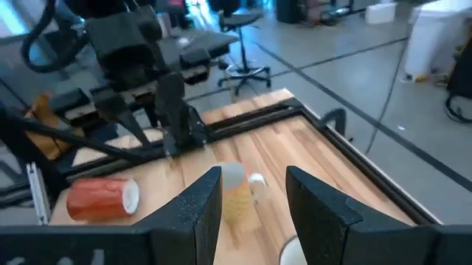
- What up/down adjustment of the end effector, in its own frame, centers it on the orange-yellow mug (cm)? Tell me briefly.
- Around 18 cm down, I think.
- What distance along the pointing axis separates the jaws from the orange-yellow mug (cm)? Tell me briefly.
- 27 cm along the approach axis.
